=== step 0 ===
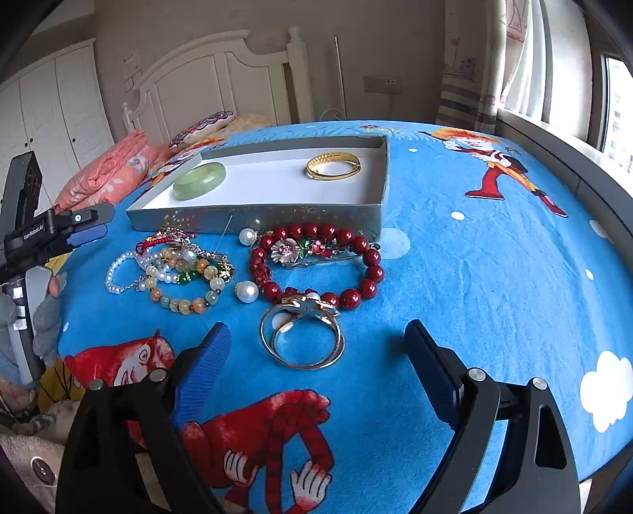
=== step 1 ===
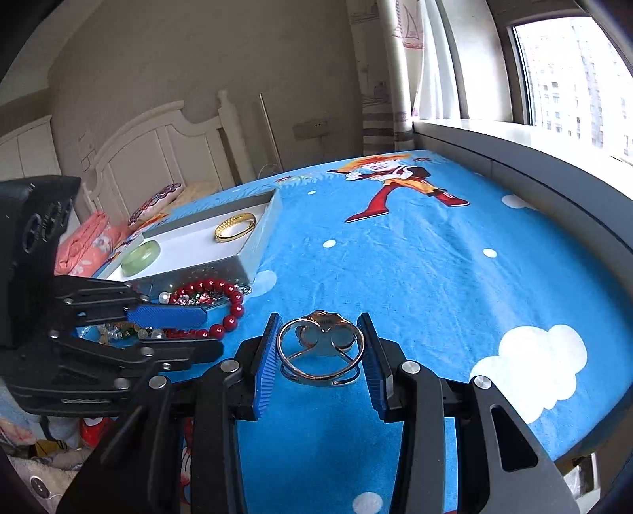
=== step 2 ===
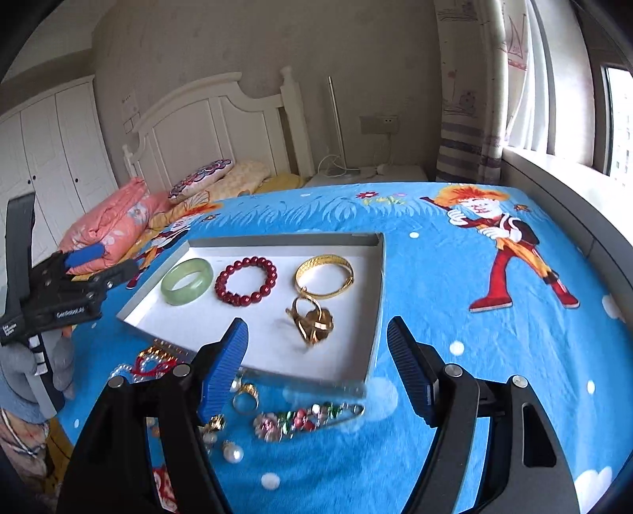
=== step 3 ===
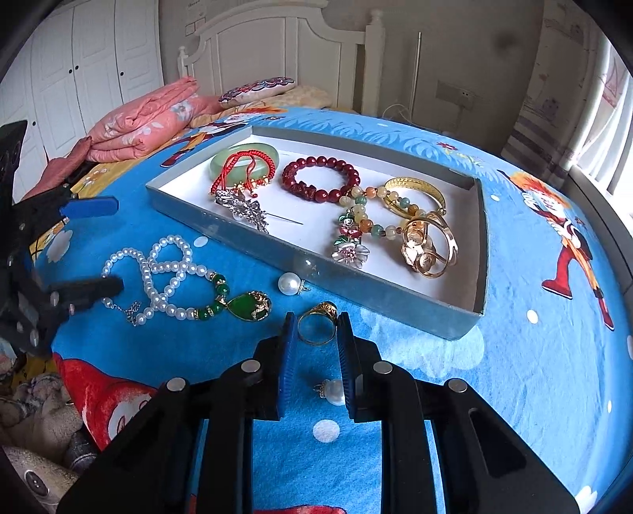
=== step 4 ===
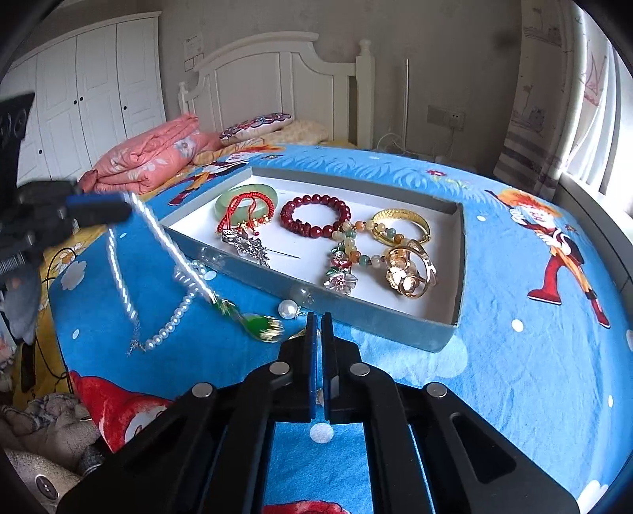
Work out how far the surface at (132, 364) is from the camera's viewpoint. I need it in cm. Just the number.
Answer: 13.3
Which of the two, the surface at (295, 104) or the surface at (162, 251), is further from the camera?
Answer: surface at (295, 104)
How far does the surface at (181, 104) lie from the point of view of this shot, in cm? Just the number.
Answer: 144.8
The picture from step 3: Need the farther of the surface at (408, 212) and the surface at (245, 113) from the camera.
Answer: surface at (245, 113)
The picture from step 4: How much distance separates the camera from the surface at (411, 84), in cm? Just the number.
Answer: 82.8
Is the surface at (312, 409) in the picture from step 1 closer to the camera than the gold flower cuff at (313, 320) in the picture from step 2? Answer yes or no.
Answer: Yes.
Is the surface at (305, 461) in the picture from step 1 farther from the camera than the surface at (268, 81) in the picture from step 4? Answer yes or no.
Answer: No.
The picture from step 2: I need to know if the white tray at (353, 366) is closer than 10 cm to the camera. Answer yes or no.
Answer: No.
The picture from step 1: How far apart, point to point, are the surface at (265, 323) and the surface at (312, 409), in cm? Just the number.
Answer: 7.4
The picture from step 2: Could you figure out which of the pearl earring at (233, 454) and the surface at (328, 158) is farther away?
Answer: surface at (328, 158)
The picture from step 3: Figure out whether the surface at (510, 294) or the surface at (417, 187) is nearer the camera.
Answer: surface at (510, 294)
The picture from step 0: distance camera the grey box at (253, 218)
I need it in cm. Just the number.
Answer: 18.1
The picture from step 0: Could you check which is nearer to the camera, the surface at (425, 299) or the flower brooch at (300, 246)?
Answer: surface at (425, 299)
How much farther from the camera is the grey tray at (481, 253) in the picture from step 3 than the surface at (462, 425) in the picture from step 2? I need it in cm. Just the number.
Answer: 9.1
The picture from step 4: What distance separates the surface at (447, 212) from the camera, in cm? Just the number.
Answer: 23.8
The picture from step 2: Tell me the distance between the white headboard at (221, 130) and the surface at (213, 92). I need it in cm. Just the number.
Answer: 23.7
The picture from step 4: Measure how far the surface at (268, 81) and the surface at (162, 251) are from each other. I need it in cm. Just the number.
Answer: 132.4
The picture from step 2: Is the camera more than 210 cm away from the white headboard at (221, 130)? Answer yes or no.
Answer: No.
